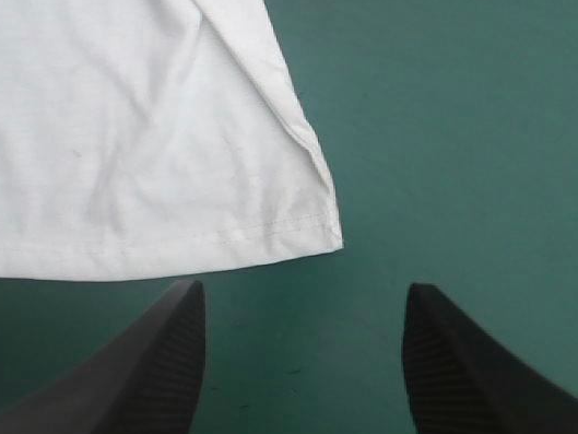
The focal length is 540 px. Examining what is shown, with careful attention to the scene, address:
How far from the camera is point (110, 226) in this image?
29.5 cm

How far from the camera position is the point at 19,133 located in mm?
288

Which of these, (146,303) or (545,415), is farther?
(146,303)

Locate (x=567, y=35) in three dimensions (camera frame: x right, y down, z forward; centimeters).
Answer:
(15.7, -10.2, 29.7)

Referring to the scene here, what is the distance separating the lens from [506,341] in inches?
11.77

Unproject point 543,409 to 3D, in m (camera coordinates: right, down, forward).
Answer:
(0.034, 0.026, 0.075)

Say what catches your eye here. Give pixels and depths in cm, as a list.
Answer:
- T-shirt (116, 138): 29.4 cm

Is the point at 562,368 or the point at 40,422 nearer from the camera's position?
the point at 40,422

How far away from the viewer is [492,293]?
11.78 inches

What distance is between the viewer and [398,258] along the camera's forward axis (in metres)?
0.30

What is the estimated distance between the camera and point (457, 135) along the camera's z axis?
0.30m

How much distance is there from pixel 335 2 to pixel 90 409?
272 mm

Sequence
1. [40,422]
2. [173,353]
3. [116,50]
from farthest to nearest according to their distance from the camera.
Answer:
[116,50]
[173,353]
[40,422]

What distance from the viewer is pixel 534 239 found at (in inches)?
11.77

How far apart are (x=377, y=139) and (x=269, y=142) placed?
0.198 ft

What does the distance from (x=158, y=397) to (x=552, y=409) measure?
59 millimetres

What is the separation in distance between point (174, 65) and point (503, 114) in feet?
0.60

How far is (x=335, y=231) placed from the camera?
29.3 centimetres
